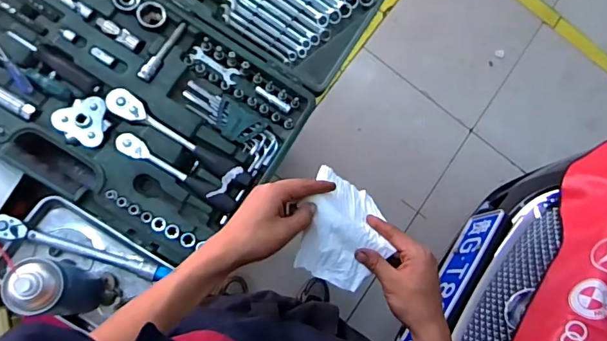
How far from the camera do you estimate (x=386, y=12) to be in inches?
72.26

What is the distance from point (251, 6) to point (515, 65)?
1.447 meters

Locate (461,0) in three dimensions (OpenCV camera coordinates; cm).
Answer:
(63.4, -67.7, 185.0)

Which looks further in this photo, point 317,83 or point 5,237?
point 317,83

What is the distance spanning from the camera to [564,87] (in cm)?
191.9

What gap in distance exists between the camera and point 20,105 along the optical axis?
0.687 meters

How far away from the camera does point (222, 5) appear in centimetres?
78.6

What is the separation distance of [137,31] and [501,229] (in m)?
0.913

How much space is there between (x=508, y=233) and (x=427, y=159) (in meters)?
0.644

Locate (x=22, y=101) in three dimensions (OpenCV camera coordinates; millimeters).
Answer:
(-412, -99, 692)

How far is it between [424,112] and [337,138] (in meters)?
0.353

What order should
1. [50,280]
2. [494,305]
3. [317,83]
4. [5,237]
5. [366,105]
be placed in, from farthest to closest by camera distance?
[366,105] → [494,305] → [317,83] → [5,237] → [50,280]

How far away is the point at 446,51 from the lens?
5.902 feet

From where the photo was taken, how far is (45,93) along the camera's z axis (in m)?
0.699

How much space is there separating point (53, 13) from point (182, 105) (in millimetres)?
235

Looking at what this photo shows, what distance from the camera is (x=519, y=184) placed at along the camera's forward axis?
127.2cm

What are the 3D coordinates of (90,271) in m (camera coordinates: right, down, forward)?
(-0.313, 0.149, 0.675)

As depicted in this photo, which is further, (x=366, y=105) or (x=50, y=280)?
(x=366, y=105)

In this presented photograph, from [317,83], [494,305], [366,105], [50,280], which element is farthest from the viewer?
[366,105]

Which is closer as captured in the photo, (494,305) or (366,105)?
(494,305)

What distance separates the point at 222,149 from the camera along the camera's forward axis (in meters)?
0.724

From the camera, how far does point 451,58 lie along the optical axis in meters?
1.800

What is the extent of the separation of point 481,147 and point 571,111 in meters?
0.463
